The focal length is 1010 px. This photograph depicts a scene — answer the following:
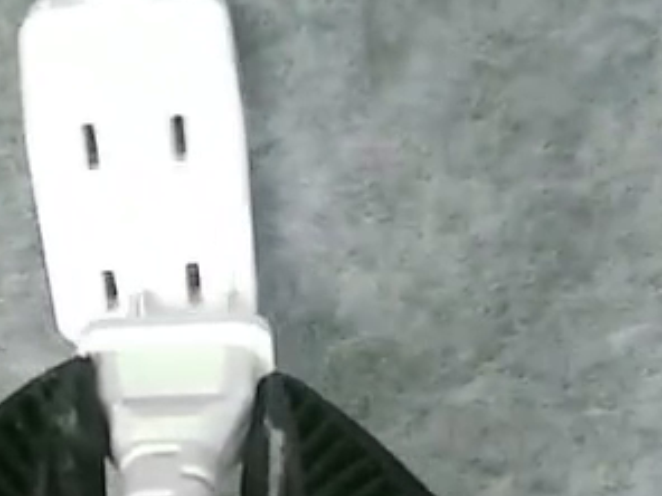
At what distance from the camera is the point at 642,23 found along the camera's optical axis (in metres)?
0.154

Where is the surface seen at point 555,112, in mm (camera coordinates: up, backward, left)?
(21, -159, -34)

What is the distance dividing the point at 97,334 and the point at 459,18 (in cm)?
7.0

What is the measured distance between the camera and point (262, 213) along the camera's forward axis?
0.159 metres

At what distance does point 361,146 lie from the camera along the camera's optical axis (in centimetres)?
15.7

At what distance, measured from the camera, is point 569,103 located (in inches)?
6.23

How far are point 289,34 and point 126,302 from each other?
4.6 cm

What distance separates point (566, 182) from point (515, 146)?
1.1 centimetres

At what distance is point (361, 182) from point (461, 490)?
6.5 cm

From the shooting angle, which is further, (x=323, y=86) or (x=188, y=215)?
(x=323, y=86)

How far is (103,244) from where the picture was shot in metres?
0.131

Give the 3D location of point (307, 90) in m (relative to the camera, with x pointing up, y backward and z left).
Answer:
(0.024, -0.152, 0.004)

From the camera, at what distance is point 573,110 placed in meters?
0.159

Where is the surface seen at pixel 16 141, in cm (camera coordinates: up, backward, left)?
(1.6, -14.9, 4.7)

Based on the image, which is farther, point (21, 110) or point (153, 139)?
point (21, 110)

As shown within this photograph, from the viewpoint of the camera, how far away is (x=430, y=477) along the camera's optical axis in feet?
0.612

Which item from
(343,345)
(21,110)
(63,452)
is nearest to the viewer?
(63,452)

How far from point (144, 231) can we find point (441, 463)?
0.269ft

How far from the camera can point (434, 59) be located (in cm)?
15.2

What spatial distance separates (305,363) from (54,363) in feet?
0.139

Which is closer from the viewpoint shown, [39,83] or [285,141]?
[39,83]

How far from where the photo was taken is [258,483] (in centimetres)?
12.1

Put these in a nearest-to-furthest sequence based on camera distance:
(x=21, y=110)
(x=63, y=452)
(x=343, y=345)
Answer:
(x=63, y=452), (x=21, y=110), (x=343, y=345)
